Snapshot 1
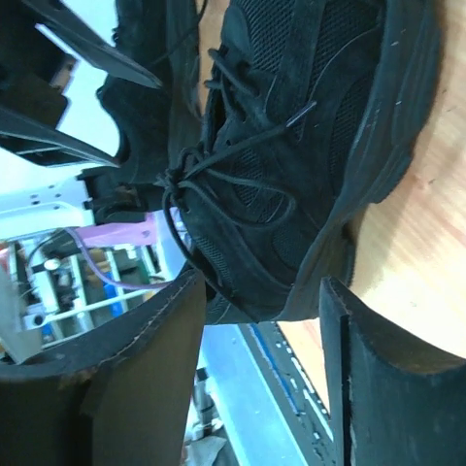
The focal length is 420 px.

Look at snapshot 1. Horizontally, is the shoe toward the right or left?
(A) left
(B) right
B

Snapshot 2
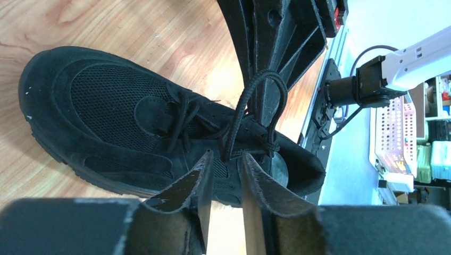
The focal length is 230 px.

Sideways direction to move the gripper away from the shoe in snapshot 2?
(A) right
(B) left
A

